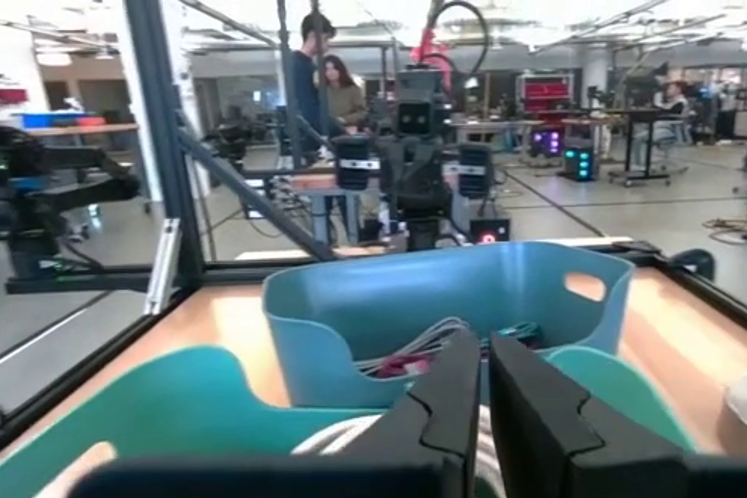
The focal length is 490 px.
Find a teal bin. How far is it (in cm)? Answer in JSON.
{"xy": [349, 308], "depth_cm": 46.6}
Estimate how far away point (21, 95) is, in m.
4.302
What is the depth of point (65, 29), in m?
4.371
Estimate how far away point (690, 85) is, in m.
4.894
